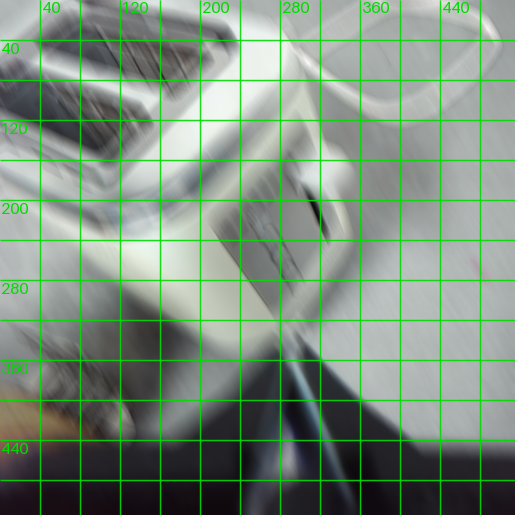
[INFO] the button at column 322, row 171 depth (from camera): 26.2 centimeters
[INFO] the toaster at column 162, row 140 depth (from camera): 24.0 centimeters
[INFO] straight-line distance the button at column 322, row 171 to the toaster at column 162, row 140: 8.4 centimeters
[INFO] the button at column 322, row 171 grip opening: 2.9 centimeters
